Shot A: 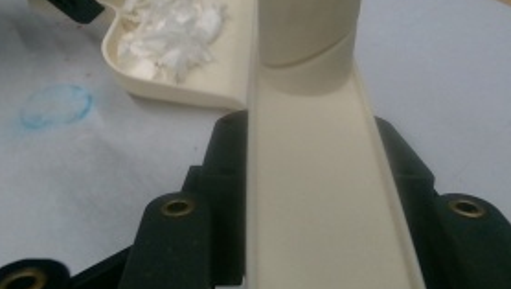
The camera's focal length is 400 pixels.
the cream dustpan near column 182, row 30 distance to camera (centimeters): 31
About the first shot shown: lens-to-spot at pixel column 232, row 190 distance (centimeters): 8
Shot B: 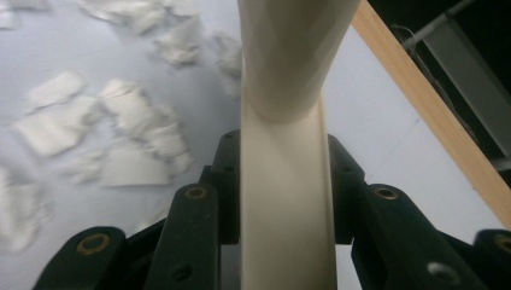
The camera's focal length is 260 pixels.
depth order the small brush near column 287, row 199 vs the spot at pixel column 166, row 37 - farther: spot at pixel column 166, row 37
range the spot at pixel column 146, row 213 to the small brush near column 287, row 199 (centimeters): 7
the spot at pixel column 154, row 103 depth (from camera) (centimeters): 14
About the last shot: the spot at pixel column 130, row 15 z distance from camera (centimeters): 15
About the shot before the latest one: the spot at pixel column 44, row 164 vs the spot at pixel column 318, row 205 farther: spot at pixel column 44, row 164
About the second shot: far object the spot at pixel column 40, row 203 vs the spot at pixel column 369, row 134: spot at pixel column 369, row 134
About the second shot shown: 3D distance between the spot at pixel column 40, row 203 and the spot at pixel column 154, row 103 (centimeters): 6
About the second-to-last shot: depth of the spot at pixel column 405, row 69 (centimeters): 31
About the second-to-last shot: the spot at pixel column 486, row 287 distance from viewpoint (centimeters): 5
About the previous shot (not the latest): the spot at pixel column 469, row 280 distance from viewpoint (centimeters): 6
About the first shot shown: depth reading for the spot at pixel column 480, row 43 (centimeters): 33
